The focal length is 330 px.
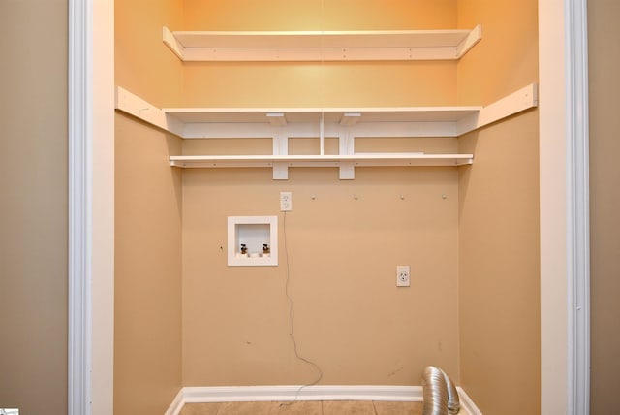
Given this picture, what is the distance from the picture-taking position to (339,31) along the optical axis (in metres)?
2.10

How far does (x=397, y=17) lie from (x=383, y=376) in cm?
232

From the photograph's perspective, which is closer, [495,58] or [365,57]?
[495,58]

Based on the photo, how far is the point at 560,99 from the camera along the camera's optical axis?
3.61ft

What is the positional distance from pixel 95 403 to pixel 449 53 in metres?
2.51

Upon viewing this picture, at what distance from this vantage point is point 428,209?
2.16 meters

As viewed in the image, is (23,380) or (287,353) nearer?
(23,380)

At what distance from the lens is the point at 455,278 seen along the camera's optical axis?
2.16 meters

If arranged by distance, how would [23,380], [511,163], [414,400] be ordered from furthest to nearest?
[414,400]
[511,163]
[23,380]

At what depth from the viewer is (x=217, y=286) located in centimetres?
216

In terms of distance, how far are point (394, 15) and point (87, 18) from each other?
179 cm

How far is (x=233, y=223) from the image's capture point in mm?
2156

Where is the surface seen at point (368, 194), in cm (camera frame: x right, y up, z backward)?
(38, 8, -217)

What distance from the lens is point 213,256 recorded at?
2158 millimetres

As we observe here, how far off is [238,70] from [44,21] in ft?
3.96

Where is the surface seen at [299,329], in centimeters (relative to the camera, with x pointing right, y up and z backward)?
(-7, -79, -216)

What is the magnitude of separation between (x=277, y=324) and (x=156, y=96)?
1.53 metres

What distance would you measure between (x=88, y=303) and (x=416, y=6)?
239 cm

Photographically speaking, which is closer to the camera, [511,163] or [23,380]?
[23,380]

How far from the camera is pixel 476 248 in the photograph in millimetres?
1919

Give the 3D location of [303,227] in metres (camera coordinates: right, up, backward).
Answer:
(-0.04, -0.13, -2.17)

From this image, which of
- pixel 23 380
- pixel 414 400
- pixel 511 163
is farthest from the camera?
pixel 414 400

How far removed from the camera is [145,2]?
1655 mm
